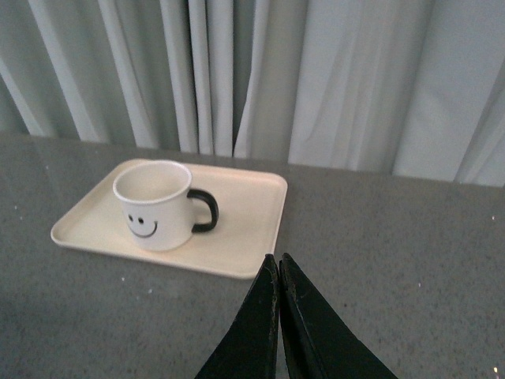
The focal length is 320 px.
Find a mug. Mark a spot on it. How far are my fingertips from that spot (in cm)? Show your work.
Where the fingertips would meet: pixel (277, 263), depth ~ 10.0 cm
Mug: pixel (162, 207), depth ~ 36.7 cm
Forward = object depth - fingertip depth = 36.7 - 10.0 = 26.7 cm
Right of the fingertips ~ -11.4 cm
Down from the fingertips ~ -0.6 cm
Distance = sqrt(forward**2 + right**2 + down**2) = sqrt(26.7**2 + (-11.4)**2 + (-0.6)**2) = 29.0 cm
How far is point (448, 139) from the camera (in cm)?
49.7
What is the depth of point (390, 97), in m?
0.515
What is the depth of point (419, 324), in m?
0.327
